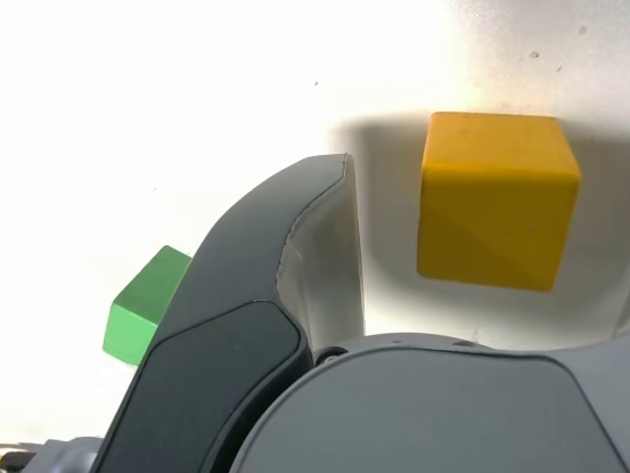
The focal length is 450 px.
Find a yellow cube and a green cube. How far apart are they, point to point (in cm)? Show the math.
Yellow cube: at (500, 185), depth ≈ 11.3 cm
Green cube: at (140, 304), depth ≈ 18.6 cm
Offset across the image ≈ 13.5 cm
Depth offset = 18.6 − 11.3 = 7.3 cm
Straight-line distance = √(offset across the image² + depth offset²) = √(13.5² + 7.3²) = 15.3 cm
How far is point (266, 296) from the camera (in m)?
0.08
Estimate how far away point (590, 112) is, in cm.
13.9
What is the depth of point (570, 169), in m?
0.11
